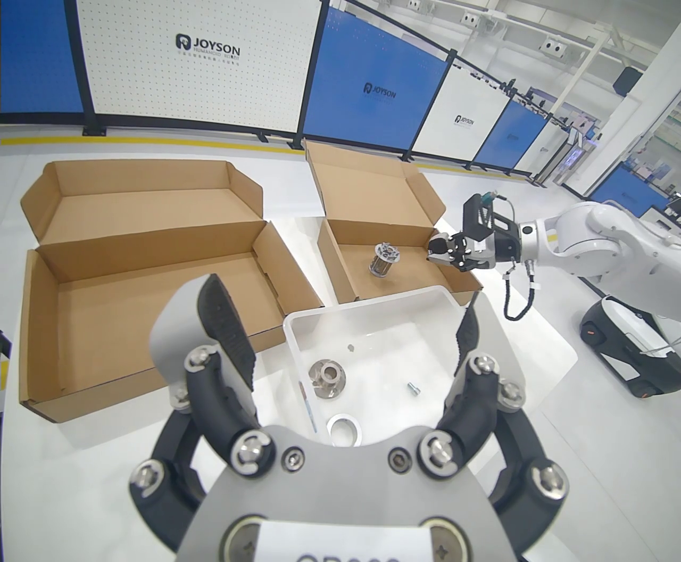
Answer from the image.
<question>What distance is the flanged metal hub at (328, 378) from the camera at (m)?</question>
<answer>About 0.38 m from the camera.</answer>
<question>The small bolt at (412, 388) is how far from the camera (m)?</question>
<answer>Looks like 0.41 m.</answer>
<question>What depth does the camera see point (397, 381) at (m)?</question>
<answer>That's 0.42 m.</answer>
<question>How far from the camera would you say point (277, 411) is (m)?</question>
<answer>It's about 0.34 m away.</answer>
<question>Say the depth of point (541, 25). Report lengths in m.</question>
<answer>It's 3.07 m away.</answer>
